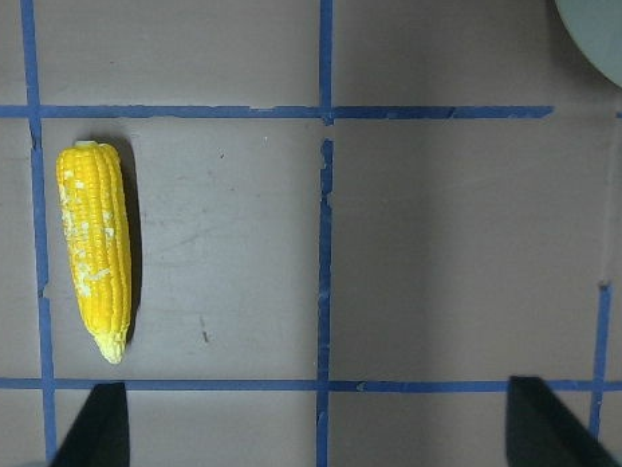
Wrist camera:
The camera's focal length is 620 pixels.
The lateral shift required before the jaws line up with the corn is 15 cm left.
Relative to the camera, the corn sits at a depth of 48 cm.
